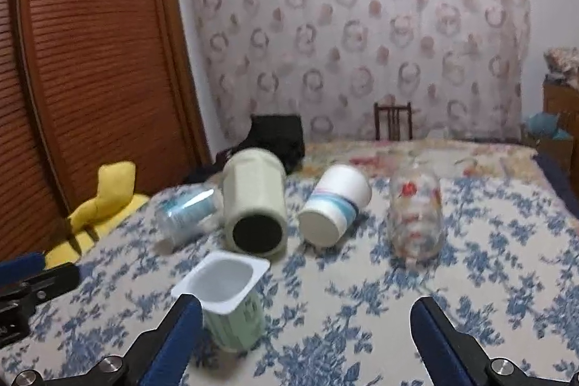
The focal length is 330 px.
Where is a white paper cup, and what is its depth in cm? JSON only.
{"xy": [340, 197], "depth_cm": 34.9}
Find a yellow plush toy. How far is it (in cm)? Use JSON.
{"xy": [96, 218], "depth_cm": 69.2}
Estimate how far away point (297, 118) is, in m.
1.453
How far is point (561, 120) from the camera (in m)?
1.443
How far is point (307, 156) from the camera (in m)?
1.453
